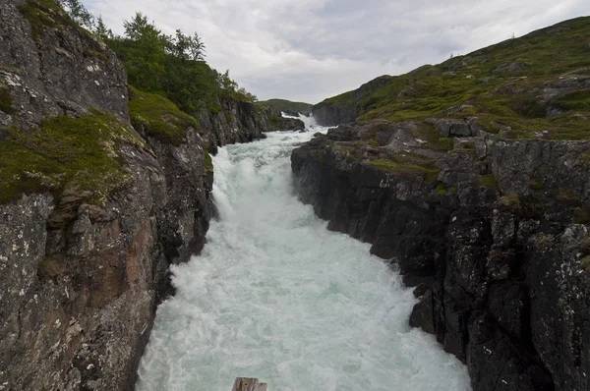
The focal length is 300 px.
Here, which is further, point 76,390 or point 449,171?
point 449,171

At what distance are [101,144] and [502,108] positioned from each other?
41.1m

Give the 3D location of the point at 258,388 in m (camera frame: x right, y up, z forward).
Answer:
(-0.86, -4.52, 7.11)

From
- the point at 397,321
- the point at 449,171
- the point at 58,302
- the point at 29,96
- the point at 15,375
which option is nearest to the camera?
the point at 15,375

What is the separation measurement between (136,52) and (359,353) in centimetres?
3819

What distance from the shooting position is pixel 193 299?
19625 mm

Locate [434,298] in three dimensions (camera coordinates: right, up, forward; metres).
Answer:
(7.90, -5.83, 17.28)

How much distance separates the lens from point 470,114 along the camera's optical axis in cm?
3481

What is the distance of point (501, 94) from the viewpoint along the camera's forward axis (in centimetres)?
4294

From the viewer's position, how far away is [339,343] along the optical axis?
16.5 m

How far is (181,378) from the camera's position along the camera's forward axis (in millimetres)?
14281

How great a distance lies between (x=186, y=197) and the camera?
2244cm

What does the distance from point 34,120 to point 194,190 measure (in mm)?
11302

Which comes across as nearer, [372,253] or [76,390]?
[76,390]

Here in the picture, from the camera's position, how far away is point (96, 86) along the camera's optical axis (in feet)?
63.1

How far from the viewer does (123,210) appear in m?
13.5

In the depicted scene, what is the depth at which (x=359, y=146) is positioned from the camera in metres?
31.8

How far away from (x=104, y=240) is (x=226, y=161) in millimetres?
30977

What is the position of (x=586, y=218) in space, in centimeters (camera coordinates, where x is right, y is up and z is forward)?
(1188, -94, 1241)

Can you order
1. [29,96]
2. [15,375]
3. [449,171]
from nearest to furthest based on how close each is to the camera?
[15,375] → [29,96] → [449,171]

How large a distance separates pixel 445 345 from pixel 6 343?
704 inches

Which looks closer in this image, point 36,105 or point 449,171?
point 36,105

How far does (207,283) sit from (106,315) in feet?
29.2
